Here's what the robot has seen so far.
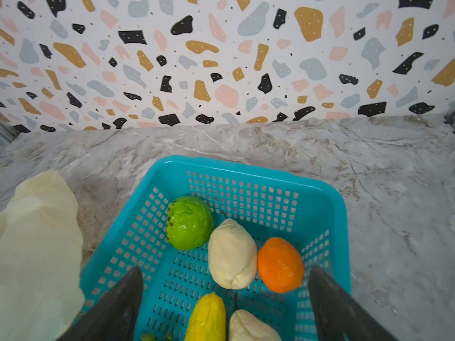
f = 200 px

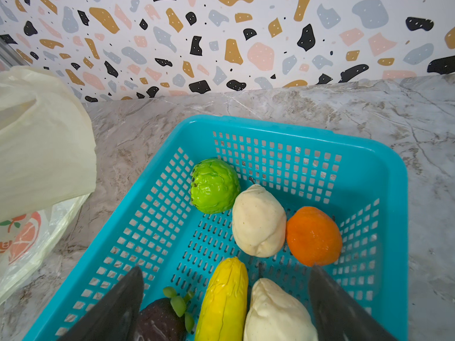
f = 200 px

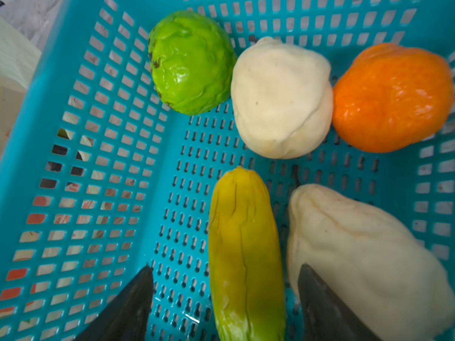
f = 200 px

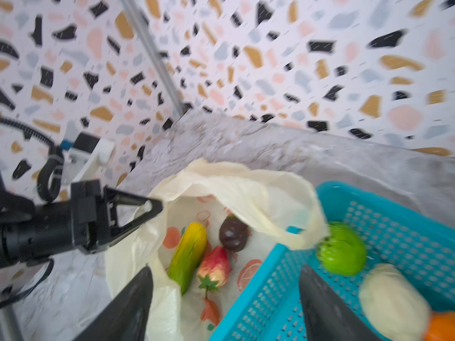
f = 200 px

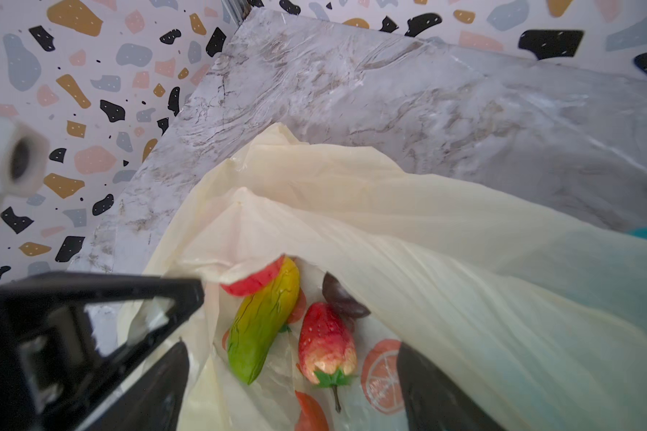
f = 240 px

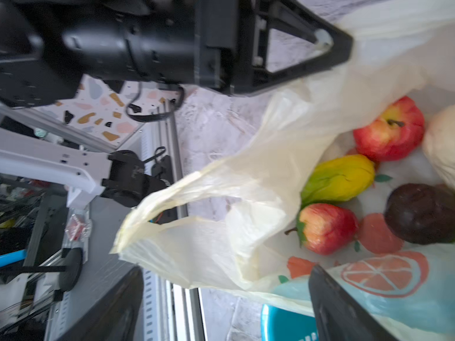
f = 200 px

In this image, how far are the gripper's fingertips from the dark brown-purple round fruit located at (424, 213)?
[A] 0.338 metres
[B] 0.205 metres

B

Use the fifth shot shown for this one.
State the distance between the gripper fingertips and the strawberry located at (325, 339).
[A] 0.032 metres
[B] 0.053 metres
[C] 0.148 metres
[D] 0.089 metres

C

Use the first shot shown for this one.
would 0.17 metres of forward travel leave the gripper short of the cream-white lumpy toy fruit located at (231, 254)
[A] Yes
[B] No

B

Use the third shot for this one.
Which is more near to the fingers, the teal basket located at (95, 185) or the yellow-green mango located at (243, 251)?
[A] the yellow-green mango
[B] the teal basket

A

